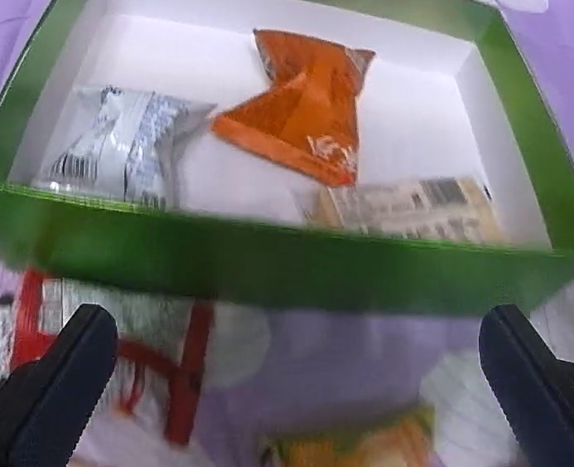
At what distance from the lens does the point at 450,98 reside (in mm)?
352

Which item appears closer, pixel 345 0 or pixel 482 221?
pixel 482 221

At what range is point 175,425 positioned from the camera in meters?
0.20

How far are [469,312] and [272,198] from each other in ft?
0.39

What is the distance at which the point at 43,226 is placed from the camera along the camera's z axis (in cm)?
17.5

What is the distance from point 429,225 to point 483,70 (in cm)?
14.2

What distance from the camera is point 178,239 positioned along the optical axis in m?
0.18

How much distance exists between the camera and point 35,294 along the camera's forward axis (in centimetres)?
19.8

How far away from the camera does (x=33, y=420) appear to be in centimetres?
7.6

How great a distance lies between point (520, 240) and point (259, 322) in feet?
0.52

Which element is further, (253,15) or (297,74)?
(253,15)

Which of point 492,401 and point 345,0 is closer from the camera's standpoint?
point 492,401

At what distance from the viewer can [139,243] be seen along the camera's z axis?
183 mm

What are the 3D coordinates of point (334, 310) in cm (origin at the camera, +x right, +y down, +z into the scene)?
(2.2, 3.7, 24.0)

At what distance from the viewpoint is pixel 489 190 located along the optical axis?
0.31m

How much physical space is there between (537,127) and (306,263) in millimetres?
170

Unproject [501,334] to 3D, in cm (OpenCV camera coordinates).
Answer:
(4.6, 2.3, 10.2)
